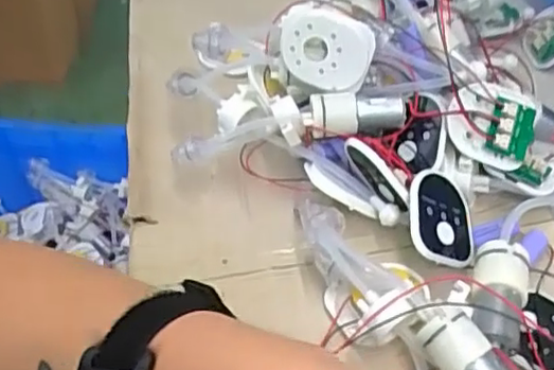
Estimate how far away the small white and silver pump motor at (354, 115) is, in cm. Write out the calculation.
Endpoints: (301, 114), (406, 114)
Actual size ≈ 6.5 cm
Apparent size = 406 - 301 = 105 px
Focal length ≈ 670 px
Distance = focal length * actual size / apparent size = 670 * 6.5 / 105 = 41.5 cm
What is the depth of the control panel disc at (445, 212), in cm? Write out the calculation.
Endpoints: (435, 170), (444, 266)
Actual size ≈ 5.6 cm
Apparent size = sqrt((444 - 435)^2 + (266 - 170)^2) = 96 px
Distance = focal length * actual size / apparent size = 670 * 5.6 / 96 = 39.1 cm
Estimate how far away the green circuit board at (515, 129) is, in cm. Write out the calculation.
Endpoints: (520, 102), (504, 156)
Actual size ≈ 3.5 cm
Apparent size = sqrt((520 - 504)^2 + (156 - 102)^2) = 56 px
Distance = focal length * actual size / apparent size = 670 * 3.5 / 56 = 41.9 cm
